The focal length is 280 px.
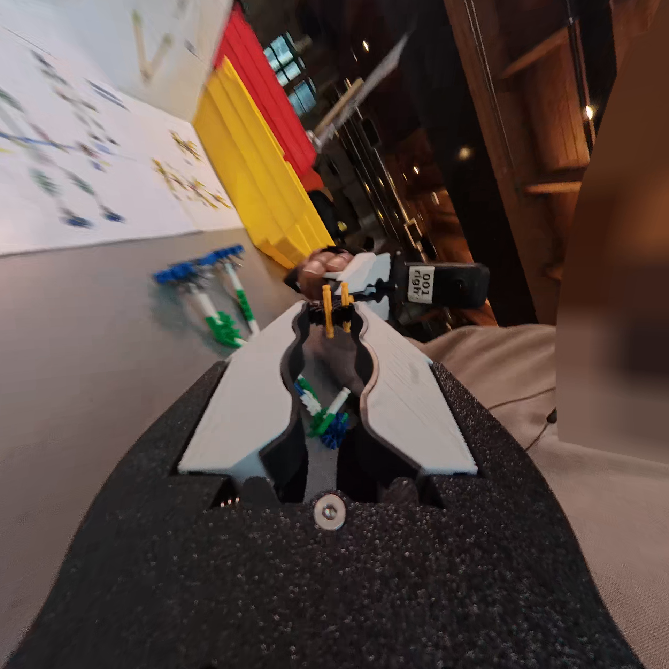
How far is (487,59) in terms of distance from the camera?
3157 mm

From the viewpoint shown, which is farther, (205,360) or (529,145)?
(529,145)

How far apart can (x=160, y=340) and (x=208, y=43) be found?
389 mm

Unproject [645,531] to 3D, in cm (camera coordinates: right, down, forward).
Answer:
(21.8, 13.8, 19.7)

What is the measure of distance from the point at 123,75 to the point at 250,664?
42.1 cm

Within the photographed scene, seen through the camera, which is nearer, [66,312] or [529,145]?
[66,312]

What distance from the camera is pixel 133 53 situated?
267 millimetres

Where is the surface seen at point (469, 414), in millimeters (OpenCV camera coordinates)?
(37, 22, 77)

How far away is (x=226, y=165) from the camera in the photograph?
1.431 ft

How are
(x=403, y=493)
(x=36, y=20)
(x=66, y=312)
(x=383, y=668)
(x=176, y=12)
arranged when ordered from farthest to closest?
(x=176, y=12) → (x=36, y=20) → (x=66, y=312) → (x=403, y=493) → (x=383, y=668)

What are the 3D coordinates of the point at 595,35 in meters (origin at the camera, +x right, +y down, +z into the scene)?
(1.850, -2.120, 1.991)

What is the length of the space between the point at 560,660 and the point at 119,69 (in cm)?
43.7

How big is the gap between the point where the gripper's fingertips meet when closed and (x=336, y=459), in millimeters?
209

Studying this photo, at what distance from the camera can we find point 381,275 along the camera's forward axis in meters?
0.248

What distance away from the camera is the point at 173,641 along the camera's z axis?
0.038 m

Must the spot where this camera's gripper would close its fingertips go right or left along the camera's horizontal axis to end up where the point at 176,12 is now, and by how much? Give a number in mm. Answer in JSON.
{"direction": "left", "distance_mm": 156}

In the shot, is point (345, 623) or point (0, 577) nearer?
point (345, 623)

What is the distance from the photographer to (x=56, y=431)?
9.7cm

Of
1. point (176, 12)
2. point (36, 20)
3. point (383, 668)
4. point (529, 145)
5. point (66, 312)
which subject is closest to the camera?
point (383, 668)

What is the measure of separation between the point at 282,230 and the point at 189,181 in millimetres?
128

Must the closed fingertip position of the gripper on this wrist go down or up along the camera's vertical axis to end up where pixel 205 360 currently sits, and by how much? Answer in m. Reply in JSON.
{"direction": "down", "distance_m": 0.032}

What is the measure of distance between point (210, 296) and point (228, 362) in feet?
0.537

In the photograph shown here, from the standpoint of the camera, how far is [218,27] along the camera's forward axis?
33.3 cm

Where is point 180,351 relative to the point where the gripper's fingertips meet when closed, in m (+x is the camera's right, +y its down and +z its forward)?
(-0.094, 0.025, 0.018)

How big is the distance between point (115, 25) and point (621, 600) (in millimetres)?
577

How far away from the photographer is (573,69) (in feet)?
8.611

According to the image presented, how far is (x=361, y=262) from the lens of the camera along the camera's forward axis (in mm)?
217
